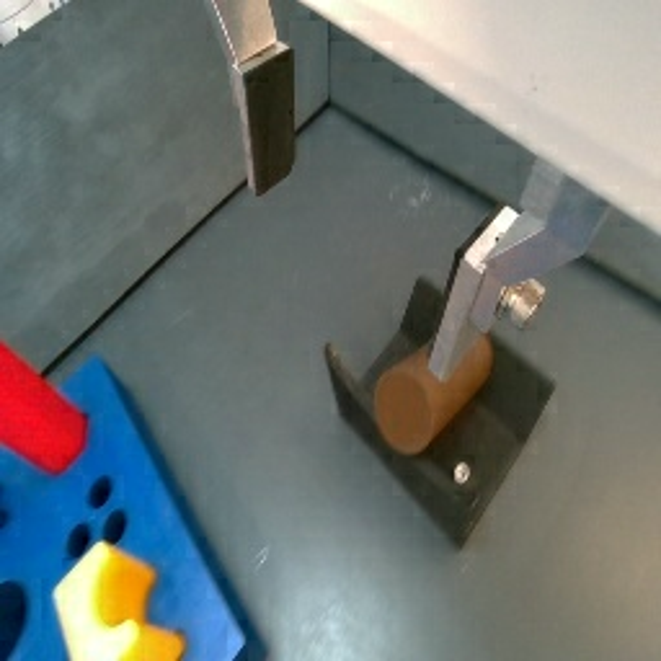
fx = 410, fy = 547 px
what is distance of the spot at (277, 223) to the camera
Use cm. 45.4 centimeters
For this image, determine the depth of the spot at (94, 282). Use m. 0.427 meters
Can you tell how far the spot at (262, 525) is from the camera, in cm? 31.0 centimeters
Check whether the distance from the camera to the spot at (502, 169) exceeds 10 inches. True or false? true
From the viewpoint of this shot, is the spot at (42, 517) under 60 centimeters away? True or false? true
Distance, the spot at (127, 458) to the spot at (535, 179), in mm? 300 millimeters
